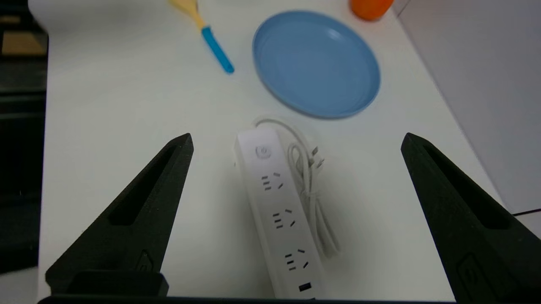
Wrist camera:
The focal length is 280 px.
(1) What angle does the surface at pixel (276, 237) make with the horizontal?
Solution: Around 2 degrees
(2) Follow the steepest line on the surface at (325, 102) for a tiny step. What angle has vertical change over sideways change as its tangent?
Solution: Around 5 degrees
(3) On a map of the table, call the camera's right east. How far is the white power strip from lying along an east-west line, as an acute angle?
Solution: Around 73 degrees
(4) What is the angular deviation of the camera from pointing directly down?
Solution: Around 29 degrees
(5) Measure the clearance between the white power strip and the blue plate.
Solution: Around 6.4 cm
